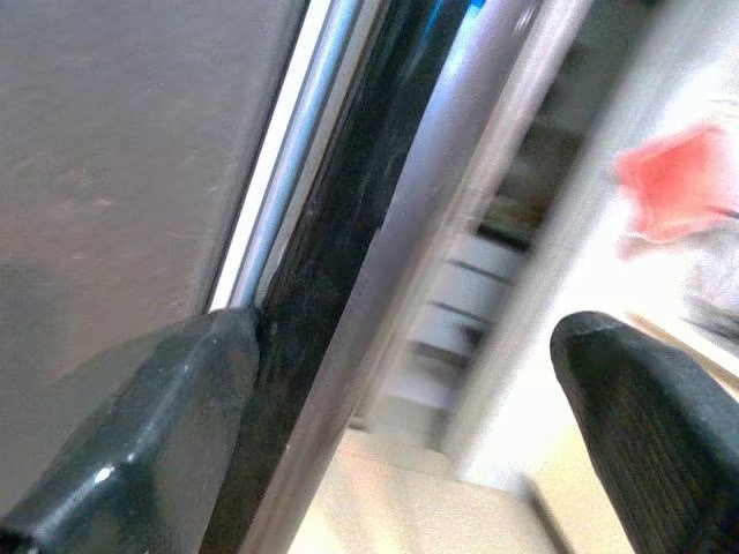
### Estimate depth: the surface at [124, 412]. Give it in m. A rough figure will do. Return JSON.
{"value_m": 0.06}

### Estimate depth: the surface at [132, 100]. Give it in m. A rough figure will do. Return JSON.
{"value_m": 0.09}

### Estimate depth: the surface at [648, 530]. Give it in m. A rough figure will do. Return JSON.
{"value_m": 0.07}

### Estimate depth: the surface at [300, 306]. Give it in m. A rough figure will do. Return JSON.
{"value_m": 0.10}

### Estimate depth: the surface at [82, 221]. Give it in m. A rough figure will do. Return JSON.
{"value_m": 0.09}

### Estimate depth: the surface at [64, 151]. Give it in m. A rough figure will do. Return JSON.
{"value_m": 0.09}

